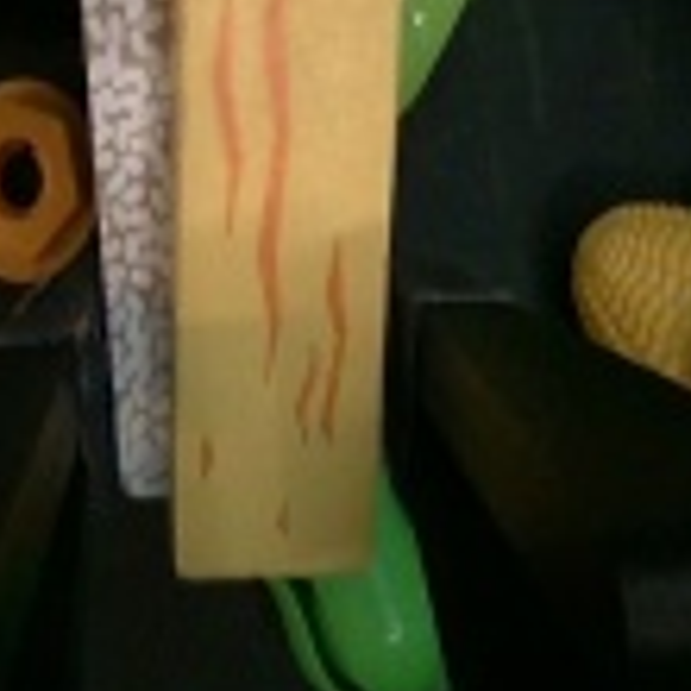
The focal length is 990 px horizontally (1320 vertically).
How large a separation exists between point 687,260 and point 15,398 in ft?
0.467

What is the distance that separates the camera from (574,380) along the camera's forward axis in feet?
0.333

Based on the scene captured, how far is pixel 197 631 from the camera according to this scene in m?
0.216

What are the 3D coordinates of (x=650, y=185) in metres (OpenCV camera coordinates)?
(0.066, -0.027, 0.227)

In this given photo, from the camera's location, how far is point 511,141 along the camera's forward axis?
0.221 metres

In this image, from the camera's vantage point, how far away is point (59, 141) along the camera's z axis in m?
0.196

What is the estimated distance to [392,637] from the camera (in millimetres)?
197

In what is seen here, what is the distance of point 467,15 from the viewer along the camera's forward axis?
0.713ft

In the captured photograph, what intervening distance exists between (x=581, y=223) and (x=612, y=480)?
0.144 metres

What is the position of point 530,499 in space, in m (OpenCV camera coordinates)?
(0.016, 0.010, 0.092)

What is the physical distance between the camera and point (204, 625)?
21.6 centimetres

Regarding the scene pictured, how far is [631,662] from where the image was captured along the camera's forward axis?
79 millimetres

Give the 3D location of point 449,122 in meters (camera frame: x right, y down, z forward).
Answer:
(0.022, -0.037, 0.218)

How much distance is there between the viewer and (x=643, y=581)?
79 mm

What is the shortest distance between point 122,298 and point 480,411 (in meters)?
0.044

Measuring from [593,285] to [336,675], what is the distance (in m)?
0.077
